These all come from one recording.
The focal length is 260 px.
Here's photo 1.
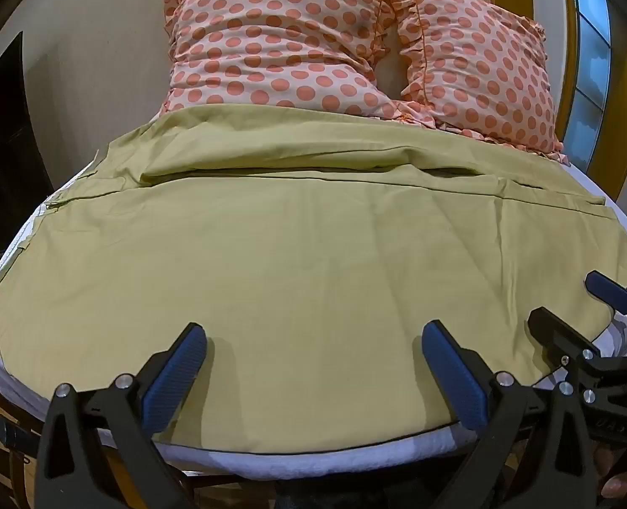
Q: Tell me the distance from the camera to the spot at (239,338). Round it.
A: 11 centimeters.
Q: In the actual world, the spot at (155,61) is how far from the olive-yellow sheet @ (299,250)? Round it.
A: 65 centimeters.
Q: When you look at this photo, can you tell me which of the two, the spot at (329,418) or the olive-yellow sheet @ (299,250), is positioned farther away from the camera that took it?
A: The olive-yellow sheet @ (299,250).
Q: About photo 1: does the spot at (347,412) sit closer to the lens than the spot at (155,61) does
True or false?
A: True.
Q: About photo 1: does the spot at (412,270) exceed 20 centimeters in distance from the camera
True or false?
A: False.
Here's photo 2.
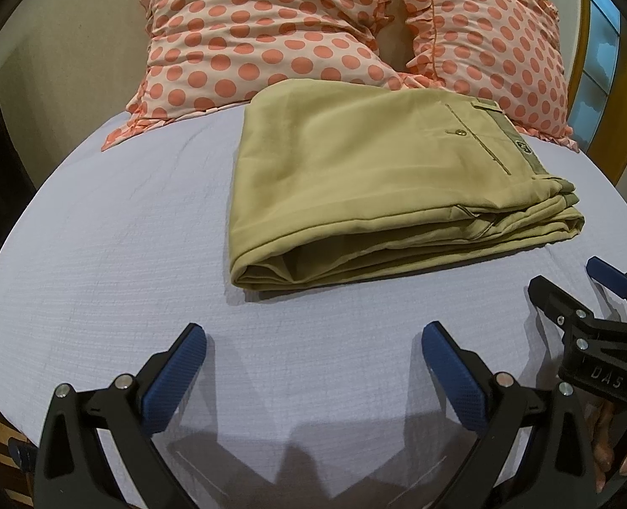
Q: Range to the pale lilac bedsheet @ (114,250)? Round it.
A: 14 centimeters.
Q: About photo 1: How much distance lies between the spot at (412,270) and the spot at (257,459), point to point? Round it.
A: 12 centimeters.
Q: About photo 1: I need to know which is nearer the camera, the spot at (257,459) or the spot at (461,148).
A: The spot at (257,459).
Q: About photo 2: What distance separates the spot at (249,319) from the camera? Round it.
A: 12 centimeters.
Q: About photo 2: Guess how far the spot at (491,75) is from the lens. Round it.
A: 27 centimeters.
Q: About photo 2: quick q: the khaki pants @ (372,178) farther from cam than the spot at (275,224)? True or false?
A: True.
